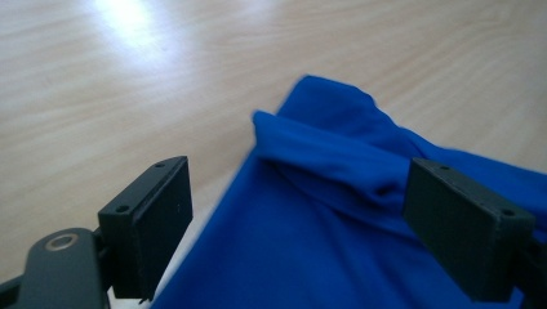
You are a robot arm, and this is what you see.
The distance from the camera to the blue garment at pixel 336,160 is 5.4 in.
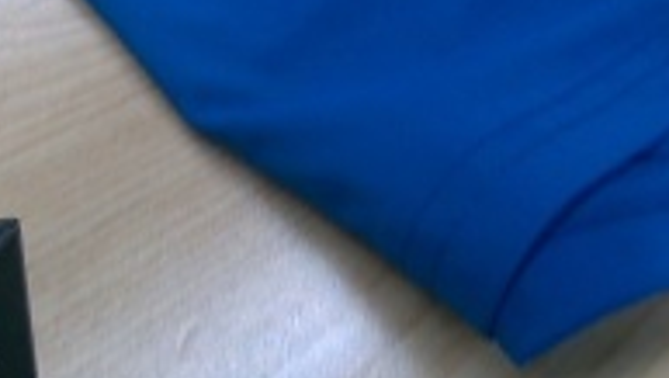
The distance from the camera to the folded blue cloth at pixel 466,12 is 6.8 in.
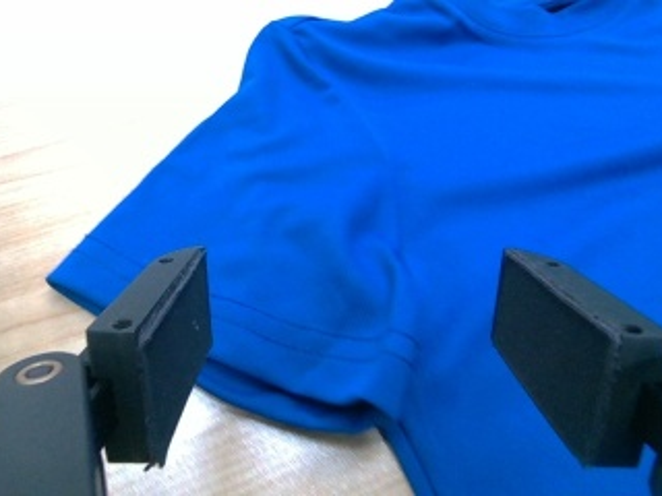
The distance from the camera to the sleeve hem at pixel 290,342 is 5.2 in.
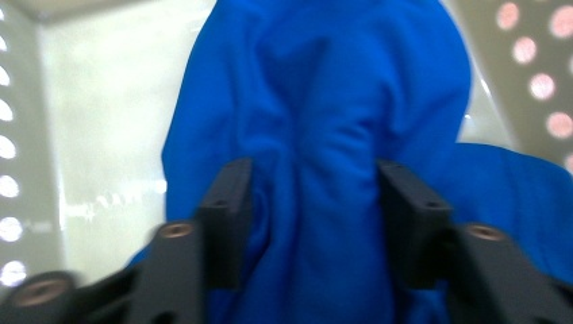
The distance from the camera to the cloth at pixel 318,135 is 3.8 in.
